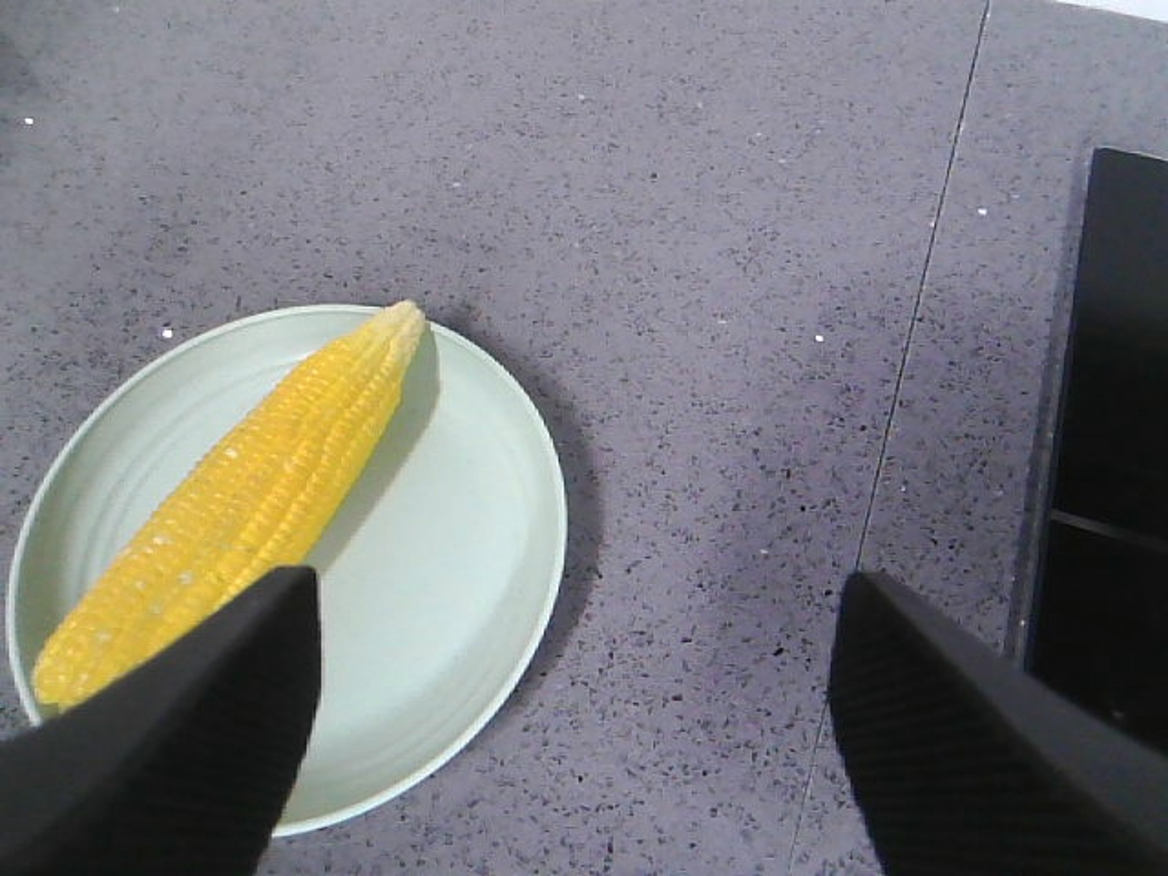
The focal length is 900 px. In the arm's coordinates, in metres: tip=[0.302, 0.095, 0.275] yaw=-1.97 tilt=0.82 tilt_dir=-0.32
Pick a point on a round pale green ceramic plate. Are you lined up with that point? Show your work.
Round pale green ceramic plate: pixel (440, 555)
Where the gripper would land, going straight down: (615, 763)
Offset right in the picture ≈ -0.065 m
Offset up in the picture ≈ 0.072 m
Picture right, in the arm's axes = (cos(yaw), sin(yaw)) = (cos(-1.97), sin(-1.97)) = (-0.389, -0.921)
Picture up, in the arm's axes = (-sin(yaw), cos(yaw)) = (0.921, -0.389)
Move = offset right × picture right + offset up × picture up = -0.065 × (-0.389, -0.921) + 0.072 × (0.921, -0.389) = (0.092, 0.032) m
New position = tip + move = (0.302, 0.095) + (0.092, 0.032) = (0.394, 0.127) m
Distance to move = √(0.092² + 0.032²) = 0.097 m
Lined up (within 0.02 m)? 0.097 ≥ 0.02, so no
